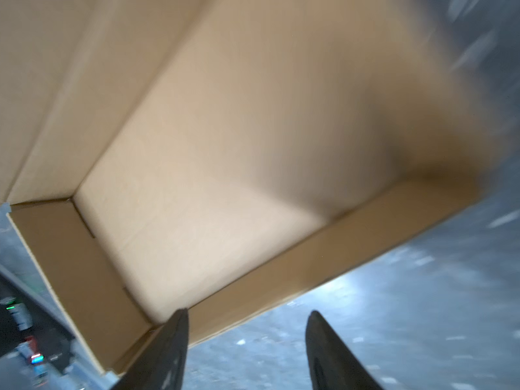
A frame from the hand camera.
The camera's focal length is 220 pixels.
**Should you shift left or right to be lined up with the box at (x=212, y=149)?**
Left

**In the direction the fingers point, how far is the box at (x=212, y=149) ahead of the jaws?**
Around 100 mm

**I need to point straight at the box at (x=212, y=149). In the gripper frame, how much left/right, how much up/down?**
Left by 24 mm, then up by 42 mm

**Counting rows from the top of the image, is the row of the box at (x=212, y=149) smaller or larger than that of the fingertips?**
Smaller

